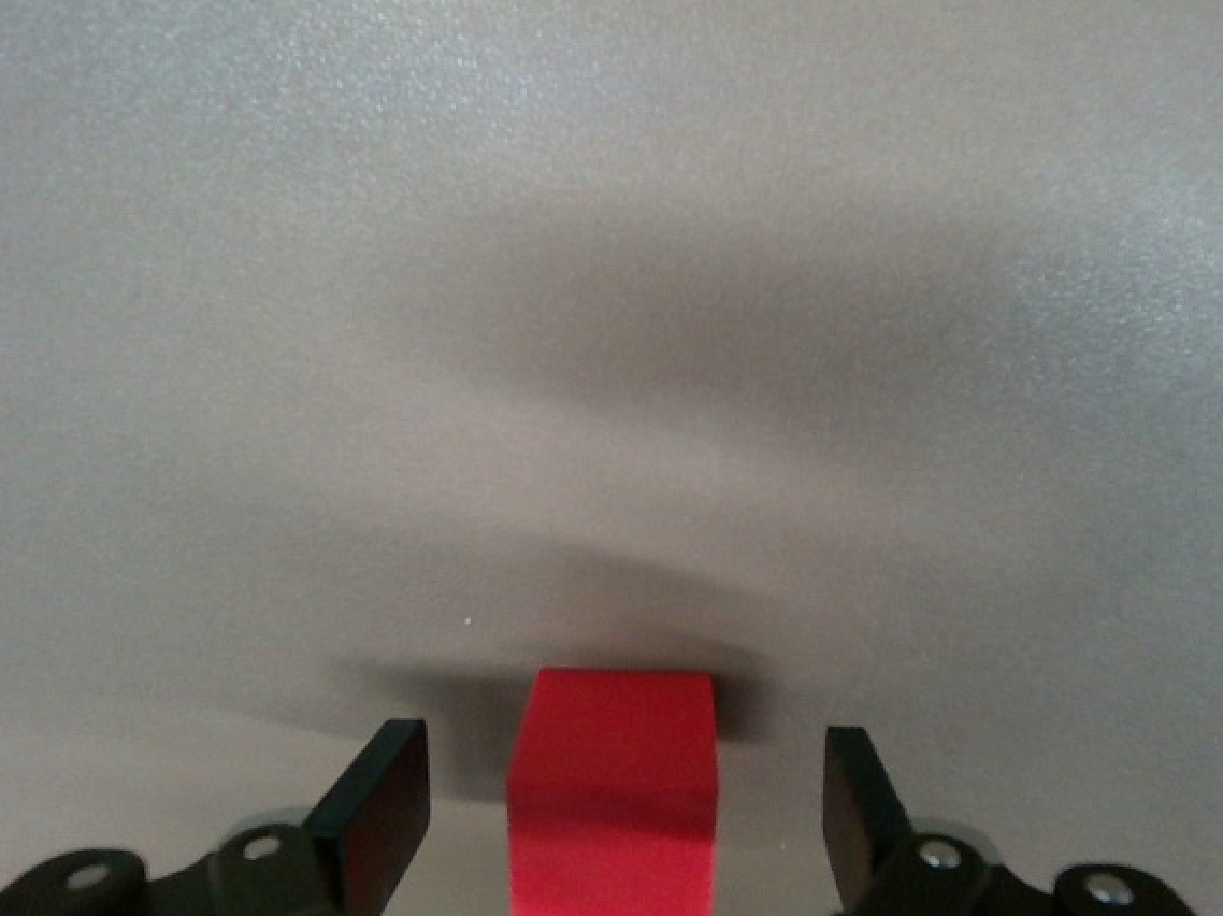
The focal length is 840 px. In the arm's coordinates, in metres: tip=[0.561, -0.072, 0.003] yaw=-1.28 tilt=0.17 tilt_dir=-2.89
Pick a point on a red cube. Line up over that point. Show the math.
Red cube: pixel (617, 811)
Going straight down, the gripper lands at: (625, 790)
Error right in the picture ~ 0.001 m
Error up in the picture ~ 0.017 m (as if seen from straight overhead; perspective puts the point's pixel below the landing spot)
Picture right, in the arm's axes = (cos(yaw), sin(yaw)) = (cos(-1.28), sin(-1.28)) = (0.287, -0.958)
Picture up, in the arm's axes = (-sin(yaw), cos(yaw)) = (0.958, 0.287)
Move = error right * picture right + error up * picture up = 0.001 * (0.287, -0.958) + 0.017 * (0.958, 0.287) = (0.017, 0.004) m
Target = tip + move = (0.561, -0.072) + (0.017, 0.004) = (0.578, -0.068) m
Distance to move = sqrt(0.017**2 + 0.004**2) = 0.017 m
Lined up to begin with (within 0.02 m)? 0.017 < 0.02, so yes
